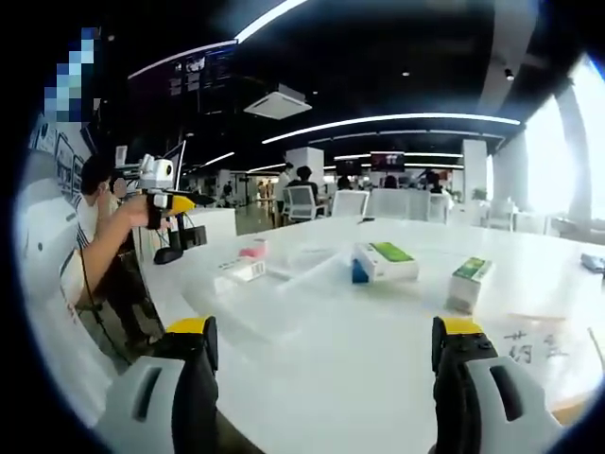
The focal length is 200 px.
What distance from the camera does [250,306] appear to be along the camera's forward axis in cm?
27.5

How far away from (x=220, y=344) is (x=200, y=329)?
151 mm

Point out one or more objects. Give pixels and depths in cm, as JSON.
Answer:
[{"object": "green-topped box", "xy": [470, 281], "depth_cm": 21.8}, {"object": "blue-and-green medicine box", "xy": [383, 261], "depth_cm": 30.1}, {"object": "white tabletop", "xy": [378, 359], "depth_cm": 17.3}]

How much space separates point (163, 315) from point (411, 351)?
346 mm

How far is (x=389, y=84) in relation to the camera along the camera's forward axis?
2556mm

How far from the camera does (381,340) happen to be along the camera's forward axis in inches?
7.96

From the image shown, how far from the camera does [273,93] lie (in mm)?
2572

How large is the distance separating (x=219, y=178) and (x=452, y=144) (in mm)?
6336

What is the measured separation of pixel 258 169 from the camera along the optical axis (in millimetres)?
4831

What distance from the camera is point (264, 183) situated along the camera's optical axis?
15.875ft

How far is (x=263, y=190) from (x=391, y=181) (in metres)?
3.21

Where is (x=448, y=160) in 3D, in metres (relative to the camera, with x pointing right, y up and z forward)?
(3.526, 1.982, 4.595)

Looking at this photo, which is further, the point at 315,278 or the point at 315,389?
the point at 315,278

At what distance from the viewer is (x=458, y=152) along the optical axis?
172.79 inches

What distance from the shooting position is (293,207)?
3236mm

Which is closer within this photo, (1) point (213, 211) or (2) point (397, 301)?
(2) point (397, 301)

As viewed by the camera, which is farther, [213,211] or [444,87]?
[444,87]

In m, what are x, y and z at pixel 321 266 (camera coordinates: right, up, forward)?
(-0.002, -0.080, 0.447)
